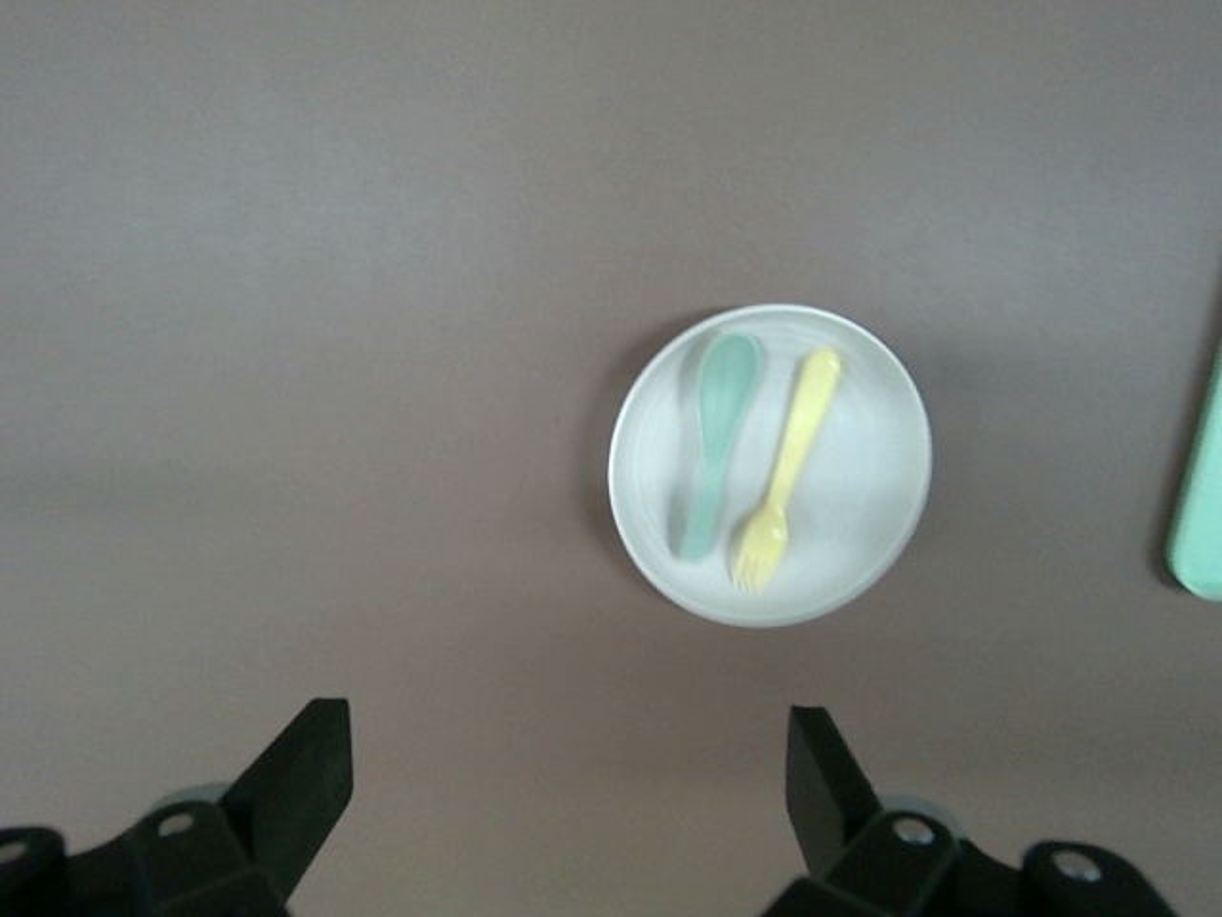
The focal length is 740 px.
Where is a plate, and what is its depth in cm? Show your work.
Position in the image: (863, 486)
Opposite edges: (770, 304), (770, 625)
Size in the image = 625 - 304 = 321 px
Physical size ≈ 20.5 cm
Distance = focal length × physical size / size in the image = 740 × 20.5 / 321 = 47.3 cm
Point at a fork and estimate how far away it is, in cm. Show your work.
Position in the image: (766, 535)
Opposite edges: (749, 591), (824, 348)
Size in the image = √((824 - 749)² + (591 - 348)²) = 254 px
Physical size ≈ 16.3 cm
Distance = focal length × physical size / size in the image = 740 × 16.3 / 254 = 47.5 cm
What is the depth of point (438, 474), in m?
0.46
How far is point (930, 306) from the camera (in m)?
0.46
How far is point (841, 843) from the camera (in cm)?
11.4
